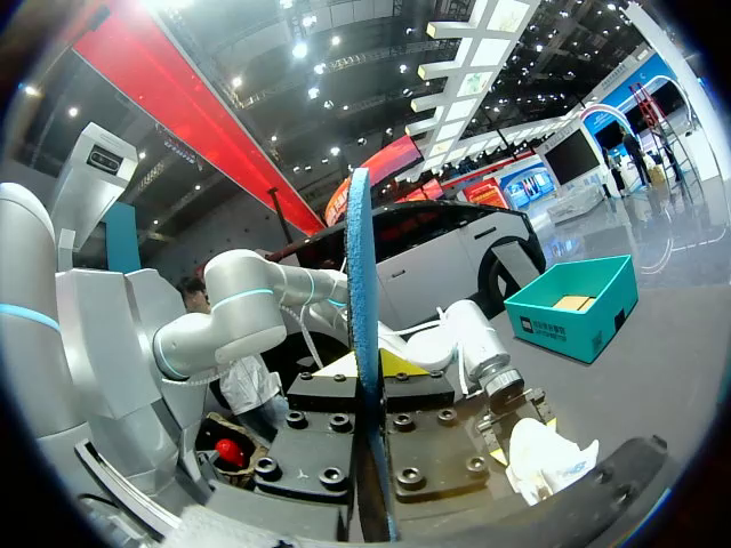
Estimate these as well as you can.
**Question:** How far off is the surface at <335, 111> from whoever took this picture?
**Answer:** About 564 cm from the camera.

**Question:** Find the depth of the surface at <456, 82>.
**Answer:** Maybe 543 cm.

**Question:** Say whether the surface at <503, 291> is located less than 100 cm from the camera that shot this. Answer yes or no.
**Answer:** no

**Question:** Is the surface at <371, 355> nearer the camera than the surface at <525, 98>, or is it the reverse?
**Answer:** That's the surface at <371, 355>.

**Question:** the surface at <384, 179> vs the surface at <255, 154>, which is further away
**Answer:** The surface at <384, 179>, it's more distant.

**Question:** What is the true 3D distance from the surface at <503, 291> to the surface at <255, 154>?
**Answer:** It comes to 622 cm.

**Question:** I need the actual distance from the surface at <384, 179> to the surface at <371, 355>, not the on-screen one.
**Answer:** ~757 cm

